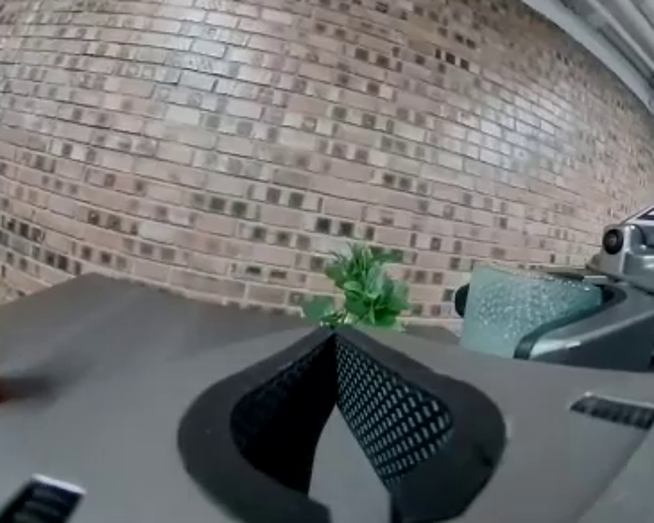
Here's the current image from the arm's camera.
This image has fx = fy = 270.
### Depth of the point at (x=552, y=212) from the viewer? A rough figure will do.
40 inches

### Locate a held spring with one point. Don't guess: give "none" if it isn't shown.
none

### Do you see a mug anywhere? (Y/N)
N

